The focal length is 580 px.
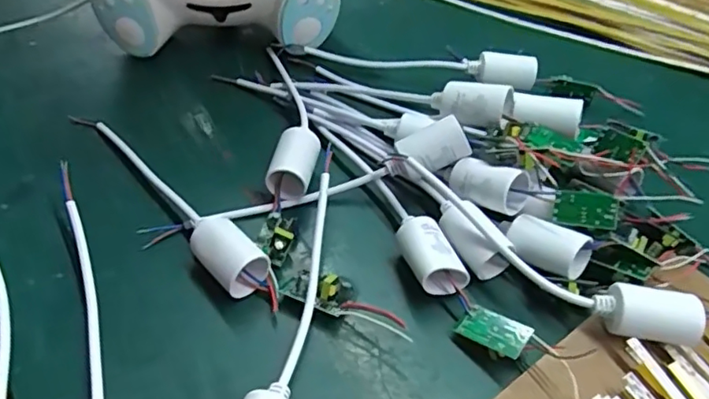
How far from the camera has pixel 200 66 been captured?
48.2 centimetres

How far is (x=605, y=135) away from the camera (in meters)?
0.376

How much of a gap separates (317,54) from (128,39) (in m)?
0.154

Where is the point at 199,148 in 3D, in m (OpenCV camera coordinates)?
(-0.116, -0.038, 0.433)

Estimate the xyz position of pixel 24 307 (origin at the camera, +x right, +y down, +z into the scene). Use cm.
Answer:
(-18.1, 5.9, 31.7)

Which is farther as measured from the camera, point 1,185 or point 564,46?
point 564,46

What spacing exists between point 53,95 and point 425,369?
1.151ft

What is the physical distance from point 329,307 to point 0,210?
0.223 m

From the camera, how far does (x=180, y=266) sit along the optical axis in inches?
13.66

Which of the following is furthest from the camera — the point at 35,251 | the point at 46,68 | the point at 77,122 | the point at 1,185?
the point at 46,68

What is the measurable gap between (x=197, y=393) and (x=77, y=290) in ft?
0.309

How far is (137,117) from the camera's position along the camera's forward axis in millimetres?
450

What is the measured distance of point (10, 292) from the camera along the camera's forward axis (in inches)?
12.81

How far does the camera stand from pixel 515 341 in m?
0.302

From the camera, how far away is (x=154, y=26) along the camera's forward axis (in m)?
0.470

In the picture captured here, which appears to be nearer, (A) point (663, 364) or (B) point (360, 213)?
(A) point (663, 364)

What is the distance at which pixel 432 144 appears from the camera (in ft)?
1.194

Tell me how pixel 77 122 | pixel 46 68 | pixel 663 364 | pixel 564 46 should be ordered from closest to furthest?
pixel 663 364
pixel 77 122
pixel 46 68
pixel 564 46

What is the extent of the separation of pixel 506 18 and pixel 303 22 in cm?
21.4

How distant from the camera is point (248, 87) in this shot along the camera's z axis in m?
0.458

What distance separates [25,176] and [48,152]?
1.03 inches

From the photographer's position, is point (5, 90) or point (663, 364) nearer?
point (663, 364)

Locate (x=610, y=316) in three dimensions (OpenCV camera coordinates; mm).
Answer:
(137, 63, 311)
